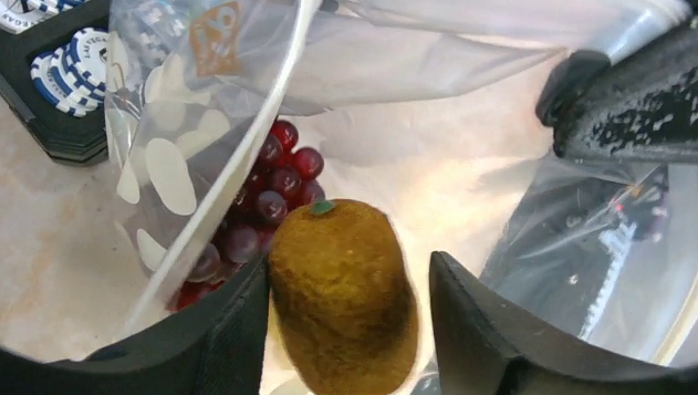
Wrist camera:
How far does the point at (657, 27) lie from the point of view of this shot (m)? Its depth is about 0.075m.
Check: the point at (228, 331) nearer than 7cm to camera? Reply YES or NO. NO.
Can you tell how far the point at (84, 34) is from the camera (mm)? Around 252mm.
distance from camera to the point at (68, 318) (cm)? Roughly 27.4cm.
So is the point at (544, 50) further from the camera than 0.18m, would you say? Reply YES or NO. NO.
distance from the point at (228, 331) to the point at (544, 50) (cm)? Approximately 7.7cm.
